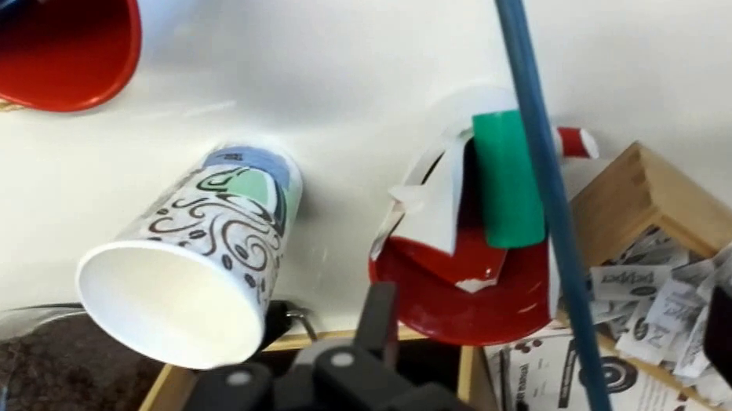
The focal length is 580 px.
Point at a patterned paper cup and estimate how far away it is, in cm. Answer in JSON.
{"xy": [174, 285], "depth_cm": 29.9}
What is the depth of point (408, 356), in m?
0.44
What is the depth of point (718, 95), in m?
0.29
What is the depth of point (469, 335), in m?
0.27
